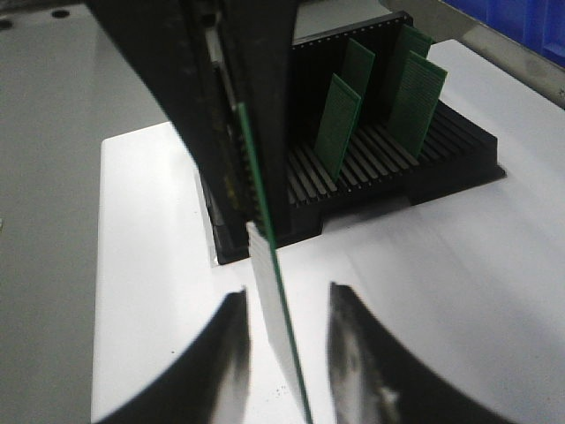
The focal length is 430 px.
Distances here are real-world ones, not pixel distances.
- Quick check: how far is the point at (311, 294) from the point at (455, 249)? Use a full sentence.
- Taking depth into account, the point at (311, 294) and the point at (455, 249) are 122 mm apart.
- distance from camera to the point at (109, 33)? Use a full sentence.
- The point at (109, 33) has a depth from the camera of 102 mm.
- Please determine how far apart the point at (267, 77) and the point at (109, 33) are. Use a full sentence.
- The straight-line distance between the point at (267, 77) and the point at (109, 33) is 38 mm.
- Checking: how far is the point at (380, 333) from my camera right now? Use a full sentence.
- From the lens, the point at (380, 333) is about 88 mm away.
